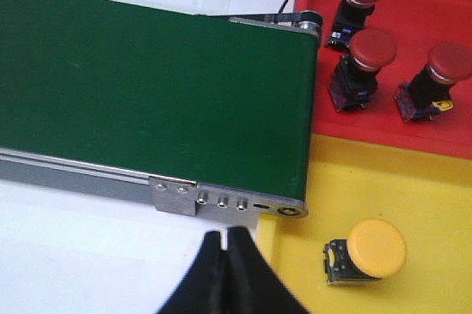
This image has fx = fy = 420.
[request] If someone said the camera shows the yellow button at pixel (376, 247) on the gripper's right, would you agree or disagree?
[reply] agree
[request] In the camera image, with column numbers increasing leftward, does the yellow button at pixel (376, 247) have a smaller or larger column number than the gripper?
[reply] smaller
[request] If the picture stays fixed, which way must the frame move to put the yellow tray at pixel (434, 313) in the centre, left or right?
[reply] right
